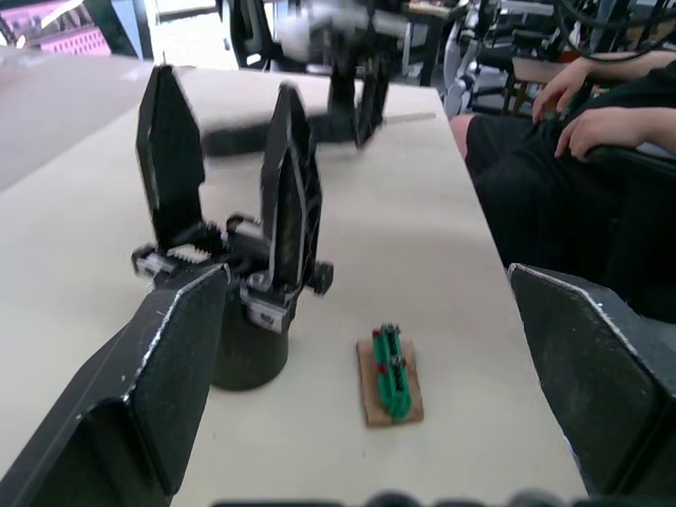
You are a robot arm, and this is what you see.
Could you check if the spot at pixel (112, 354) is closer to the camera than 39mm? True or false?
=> False.
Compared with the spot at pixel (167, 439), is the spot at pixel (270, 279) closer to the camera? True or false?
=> False.
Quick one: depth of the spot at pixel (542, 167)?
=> 860mm.
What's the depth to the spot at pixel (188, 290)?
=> 79mm.
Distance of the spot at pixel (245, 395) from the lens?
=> 197mm.
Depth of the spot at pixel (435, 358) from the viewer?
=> 223mm.
